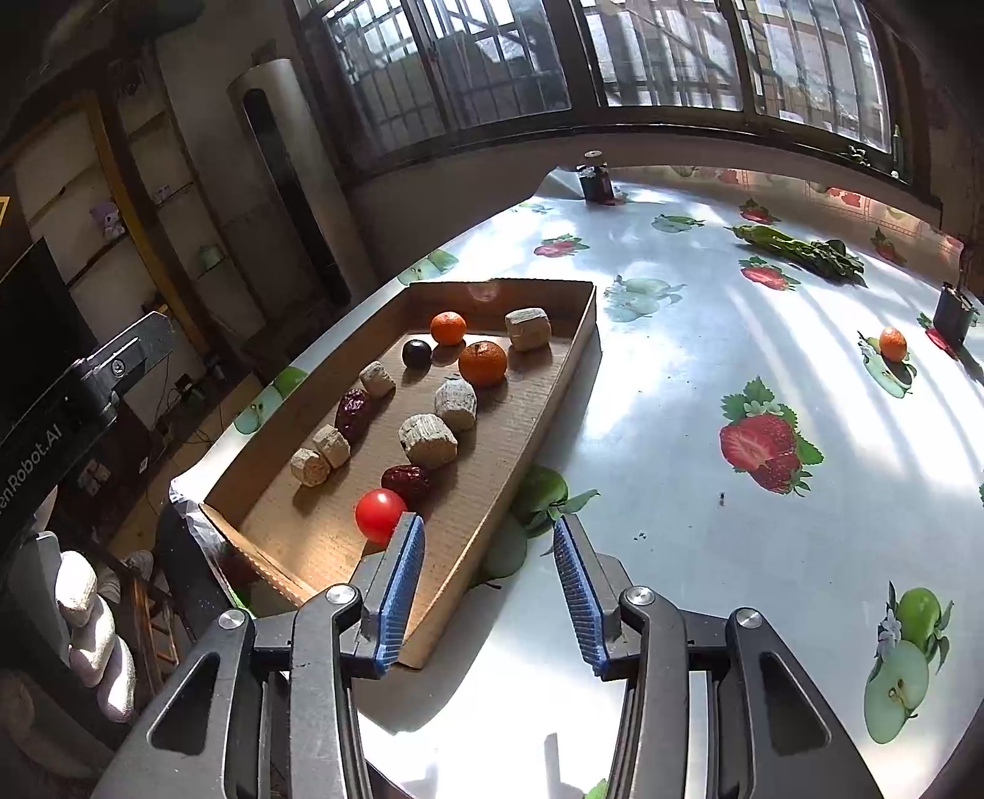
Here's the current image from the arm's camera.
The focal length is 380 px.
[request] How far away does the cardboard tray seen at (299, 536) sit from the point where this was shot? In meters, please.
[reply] Close to 0.223 m.
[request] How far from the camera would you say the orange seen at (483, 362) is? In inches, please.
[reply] I'd say 10.3 in.
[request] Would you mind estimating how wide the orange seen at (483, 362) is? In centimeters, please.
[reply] About 3.5 cm across.
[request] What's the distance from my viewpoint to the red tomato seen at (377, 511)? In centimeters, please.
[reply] 19.0 cm or so.
